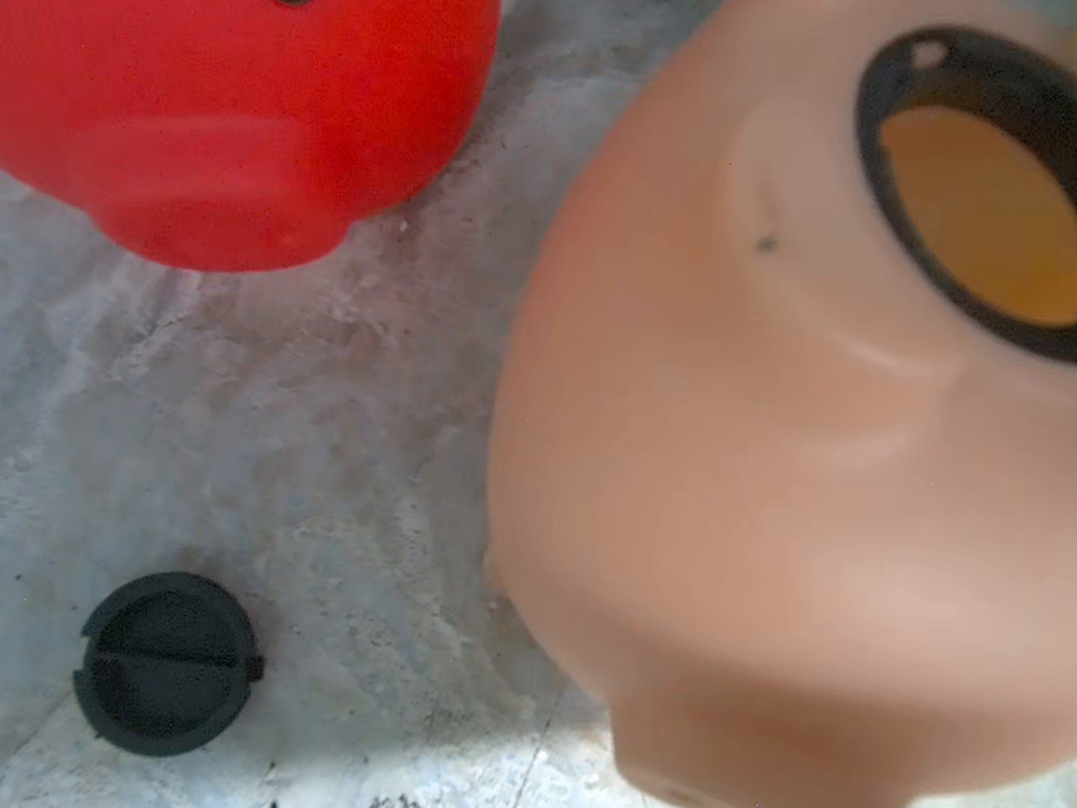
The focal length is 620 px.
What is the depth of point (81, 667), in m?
0.129
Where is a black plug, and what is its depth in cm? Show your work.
Location: (168, 663)
Edges: (127, 584), (202, 745)
Size in the image = sqrt((202 - 127)^2 + (745 - 584)^2) = 178 px
Physical size ≈ 3.6 cm
Depth = focal length * physical size / size in the image = 620 * 3.6 / 178 = 12.5 cm
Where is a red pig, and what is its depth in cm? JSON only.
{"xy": [164, 65], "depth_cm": 7.7}
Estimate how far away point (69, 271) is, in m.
0.142
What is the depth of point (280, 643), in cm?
14.2
